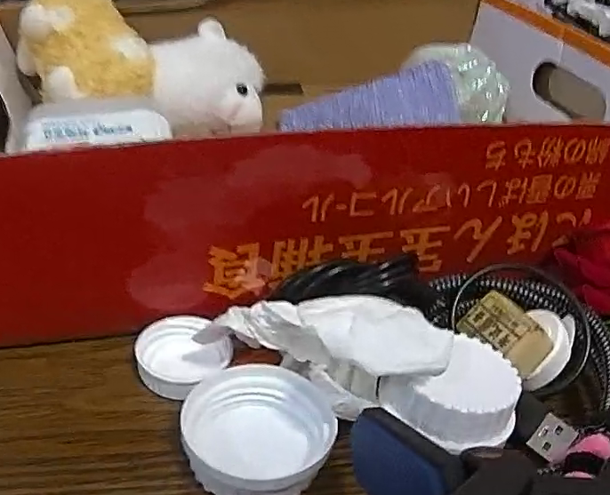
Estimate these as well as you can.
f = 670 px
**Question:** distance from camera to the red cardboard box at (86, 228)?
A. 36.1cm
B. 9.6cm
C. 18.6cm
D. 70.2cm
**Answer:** C

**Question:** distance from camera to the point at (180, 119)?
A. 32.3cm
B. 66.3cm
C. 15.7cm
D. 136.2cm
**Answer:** A

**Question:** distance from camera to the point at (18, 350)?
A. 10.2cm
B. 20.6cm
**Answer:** B

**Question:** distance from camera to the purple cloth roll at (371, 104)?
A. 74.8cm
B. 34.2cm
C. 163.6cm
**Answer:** B

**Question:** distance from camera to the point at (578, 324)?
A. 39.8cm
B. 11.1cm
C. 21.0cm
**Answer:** C

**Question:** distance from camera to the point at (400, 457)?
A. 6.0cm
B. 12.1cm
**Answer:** B

